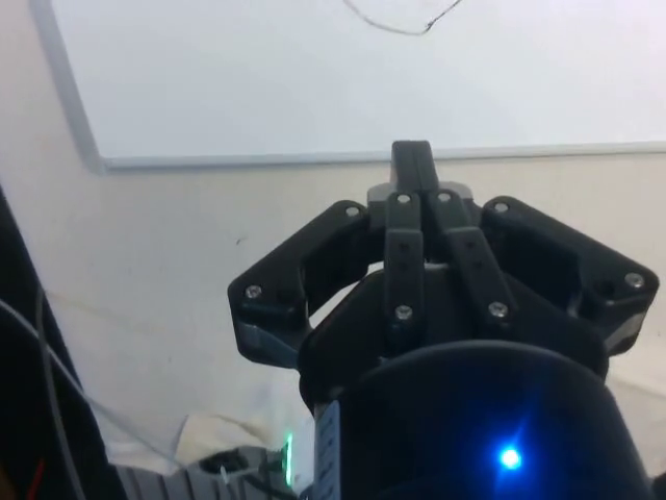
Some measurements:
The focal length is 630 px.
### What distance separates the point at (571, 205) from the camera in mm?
621 millimeters, roughly.

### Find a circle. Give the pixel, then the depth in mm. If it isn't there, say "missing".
(401, 23), 504 millimeters

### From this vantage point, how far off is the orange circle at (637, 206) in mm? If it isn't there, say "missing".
missing

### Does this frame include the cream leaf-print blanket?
no

